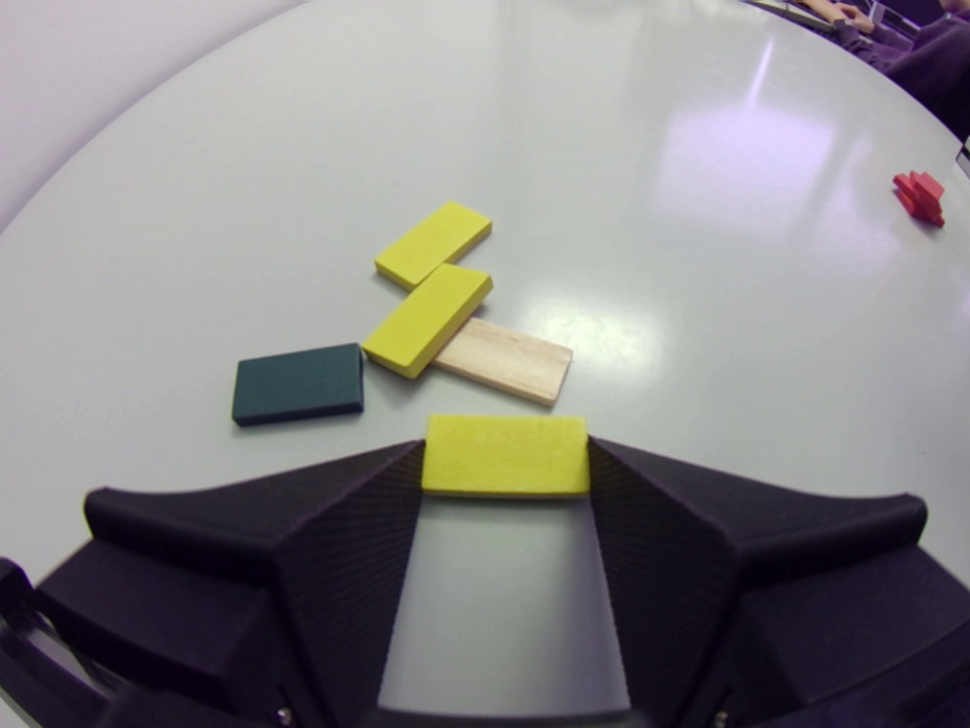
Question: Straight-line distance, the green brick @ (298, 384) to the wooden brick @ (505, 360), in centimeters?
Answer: 6.2 centimeters

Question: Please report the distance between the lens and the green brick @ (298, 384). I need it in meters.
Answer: 0.125 meters

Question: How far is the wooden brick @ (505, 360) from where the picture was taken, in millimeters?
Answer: 133 millimeters

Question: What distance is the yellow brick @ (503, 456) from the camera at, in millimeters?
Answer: 142 millimeters

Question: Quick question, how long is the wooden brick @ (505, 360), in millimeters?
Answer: 35 millimeters

